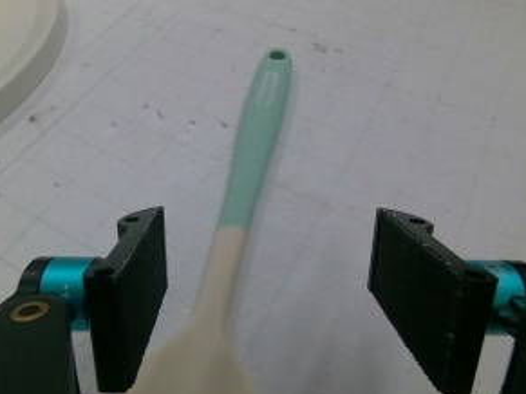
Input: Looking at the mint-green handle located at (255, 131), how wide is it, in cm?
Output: 1.7 centimetres
